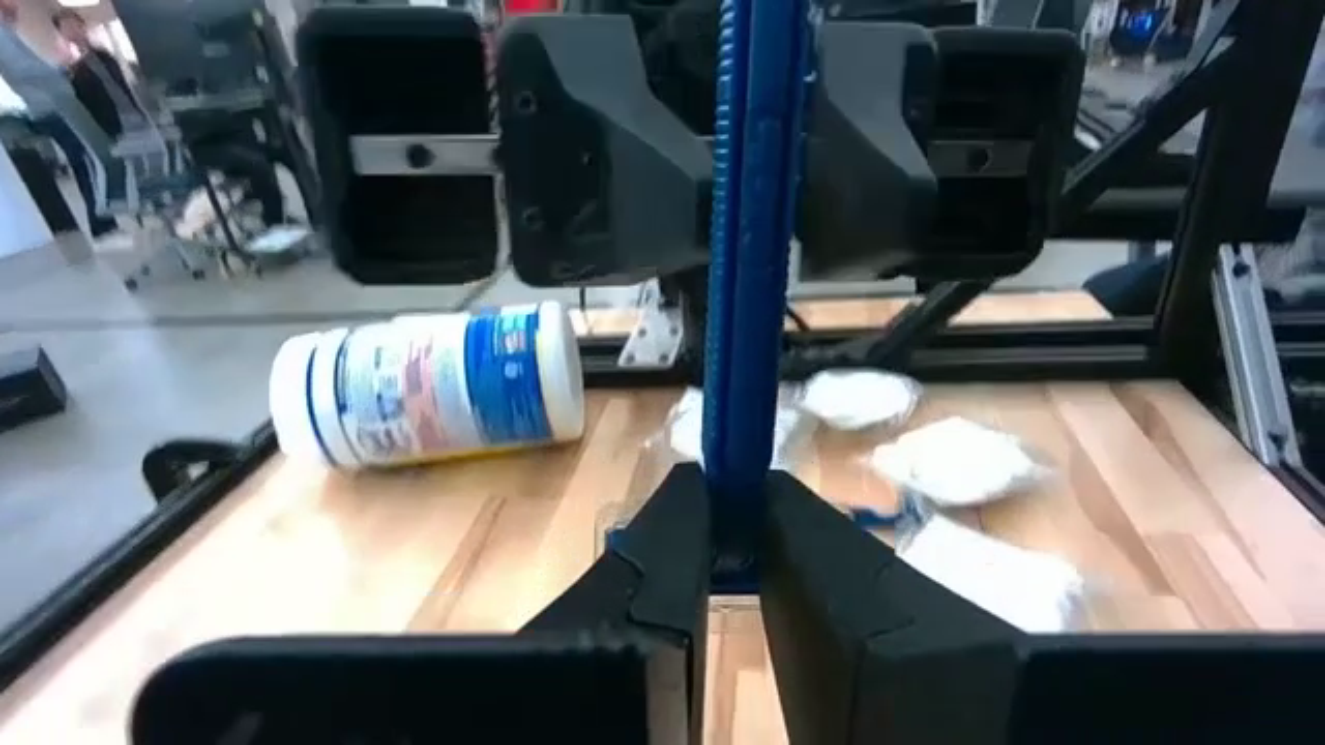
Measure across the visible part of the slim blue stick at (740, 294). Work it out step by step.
Actual span ≈ 1.0 cm
Endpoints: (708, 293), (785, 296)
Span in pixels = √((785 - 708)² + (296 - 293)²) = 77 px
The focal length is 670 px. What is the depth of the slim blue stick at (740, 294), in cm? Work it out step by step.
Distance from the camera = focal length × actual span / span in pixels = 670 × 1.0 / 77 = 8.7 cm
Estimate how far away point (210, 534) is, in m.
0.471
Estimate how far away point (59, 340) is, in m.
3.268
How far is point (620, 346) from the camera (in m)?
0.623
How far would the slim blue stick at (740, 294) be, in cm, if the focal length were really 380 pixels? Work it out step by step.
Distance from the camera = focal length × actual span / span in pixels = 380 × 1.0 / 77 = 4.9 cm
